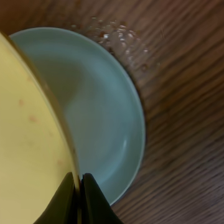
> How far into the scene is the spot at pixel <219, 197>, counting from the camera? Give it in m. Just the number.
0.191
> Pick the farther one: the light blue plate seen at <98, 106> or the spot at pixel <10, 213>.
light blue plate seen at <98, 106>
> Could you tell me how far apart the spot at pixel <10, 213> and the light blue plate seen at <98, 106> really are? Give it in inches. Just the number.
4.4
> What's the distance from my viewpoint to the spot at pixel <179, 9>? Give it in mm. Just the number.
172
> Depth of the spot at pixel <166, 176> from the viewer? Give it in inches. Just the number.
7.7
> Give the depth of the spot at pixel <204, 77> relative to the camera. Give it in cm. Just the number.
17.8
